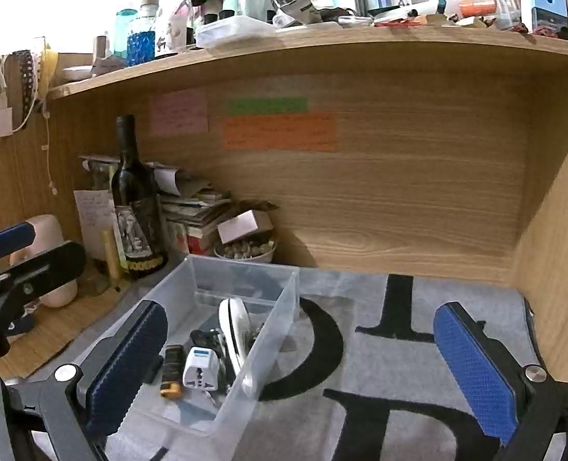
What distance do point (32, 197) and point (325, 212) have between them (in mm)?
535

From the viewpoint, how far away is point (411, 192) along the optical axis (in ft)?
1.60

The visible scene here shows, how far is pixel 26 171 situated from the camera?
42.0 cm

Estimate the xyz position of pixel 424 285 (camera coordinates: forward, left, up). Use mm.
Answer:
(462, -219, -88)

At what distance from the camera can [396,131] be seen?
0.46 meters

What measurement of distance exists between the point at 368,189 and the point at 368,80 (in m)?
0.18

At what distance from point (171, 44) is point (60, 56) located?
29.6cm

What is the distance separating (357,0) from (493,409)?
1.626 ft

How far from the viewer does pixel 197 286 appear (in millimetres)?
470

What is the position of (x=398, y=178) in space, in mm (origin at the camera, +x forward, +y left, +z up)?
(488, -184, 83)

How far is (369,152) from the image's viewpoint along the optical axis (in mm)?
491

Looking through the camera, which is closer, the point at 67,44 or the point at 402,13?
the point at 402,13

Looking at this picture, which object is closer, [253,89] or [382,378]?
[382,378]

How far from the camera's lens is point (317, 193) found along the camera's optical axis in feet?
1.79

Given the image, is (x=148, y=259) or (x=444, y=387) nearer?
(x=444, y=387)

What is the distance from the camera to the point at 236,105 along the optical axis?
21.29 inches

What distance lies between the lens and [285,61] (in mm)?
348

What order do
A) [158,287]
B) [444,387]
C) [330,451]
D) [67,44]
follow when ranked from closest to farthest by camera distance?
1. [330,451]
2. [444,387]
3. [158,287]
4. [67,44]

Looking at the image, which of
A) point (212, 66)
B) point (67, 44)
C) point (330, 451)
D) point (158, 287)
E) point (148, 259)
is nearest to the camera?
point (330, 451)

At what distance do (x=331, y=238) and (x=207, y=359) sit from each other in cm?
33.3

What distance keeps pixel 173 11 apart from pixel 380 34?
0.914 feet

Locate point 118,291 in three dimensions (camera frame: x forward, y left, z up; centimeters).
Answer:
(51.9, 29.9, -11.2)

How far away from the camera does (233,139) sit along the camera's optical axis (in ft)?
1.86
